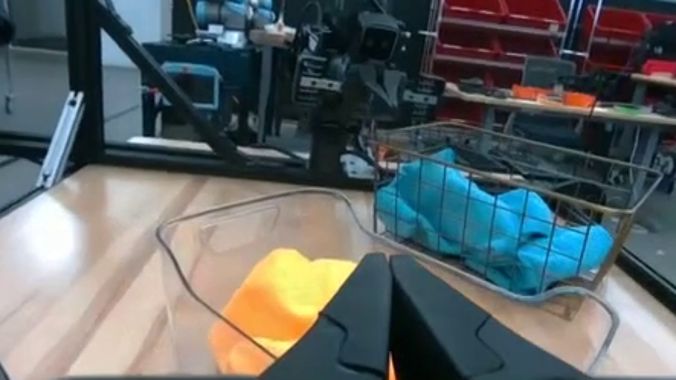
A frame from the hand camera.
distance from camera to the blue towels located at (x=484, y=223)	20.4 inches
lens-to-surface at (x=574, y=45) distance	154.4 inches
estimated depth of the surface at (x=46, y=328)	14.6 inches
